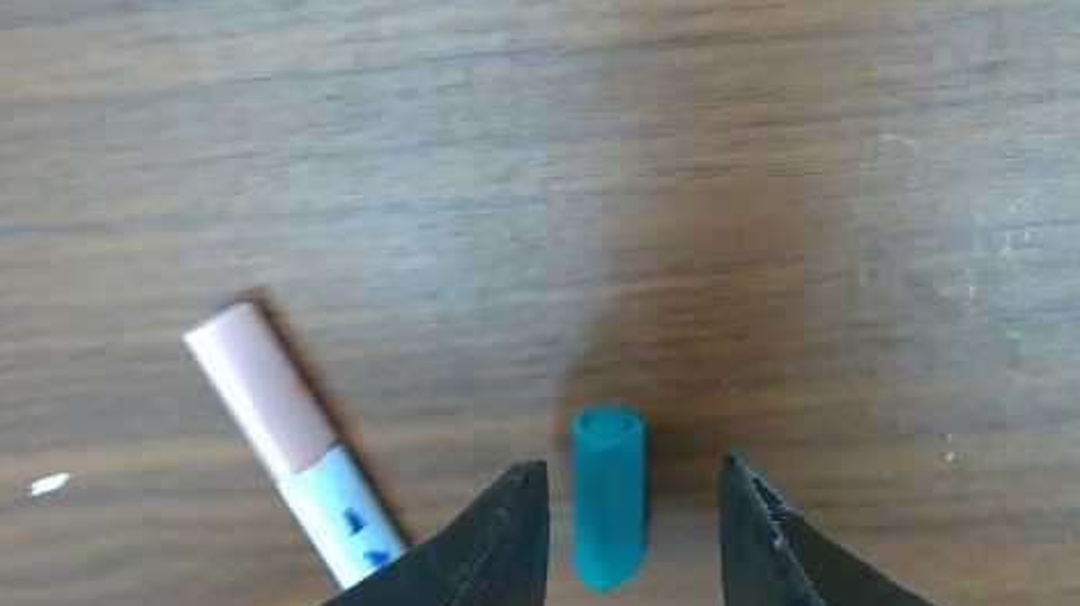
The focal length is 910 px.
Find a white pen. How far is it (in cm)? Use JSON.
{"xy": [235, 347], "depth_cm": 15.2}
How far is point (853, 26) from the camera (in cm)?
12.7
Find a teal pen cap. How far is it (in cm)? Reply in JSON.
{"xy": [607, 434], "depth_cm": 15.0}
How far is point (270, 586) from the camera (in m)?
0.184
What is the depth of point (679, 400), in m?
0.155
